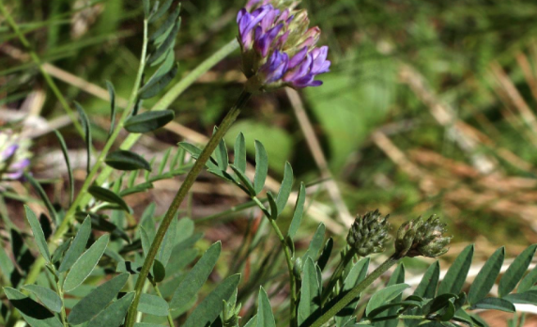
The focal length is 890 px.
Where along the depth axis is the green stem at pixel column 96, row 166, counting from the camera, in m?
Around 0.246 meters
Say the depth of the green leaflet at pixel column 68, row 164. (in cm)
Around 24.6 centimeters
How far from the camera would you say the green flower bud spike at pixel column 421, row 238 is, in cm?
Around 20.7 centimeters
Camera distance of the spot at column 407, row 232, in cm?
Around 20.9 centimeters
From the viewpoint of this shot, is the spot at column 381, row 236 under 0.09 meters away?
No
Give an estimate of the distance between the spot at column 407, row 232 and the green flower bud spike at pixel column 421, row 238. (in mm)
Around 4 millimeters
